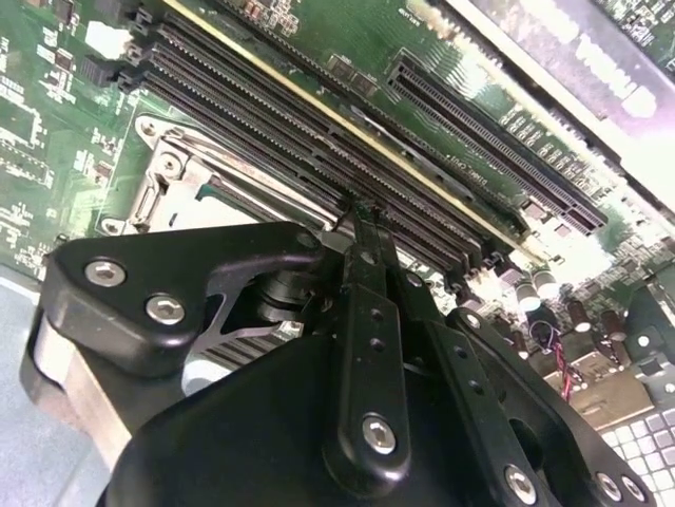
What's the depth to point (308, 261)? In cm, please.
Around 10.7 cm
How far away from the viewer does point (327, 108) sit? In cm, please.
Around 13.0 cm
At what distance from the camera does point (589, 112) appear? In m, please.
Around 0.062 m
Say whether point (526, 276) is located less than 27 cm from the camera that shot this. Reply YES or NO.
YES
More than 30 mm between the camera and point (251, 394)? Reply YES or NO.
YES
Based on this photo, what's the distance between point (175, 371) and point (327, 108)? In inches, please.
Around 3.6 in
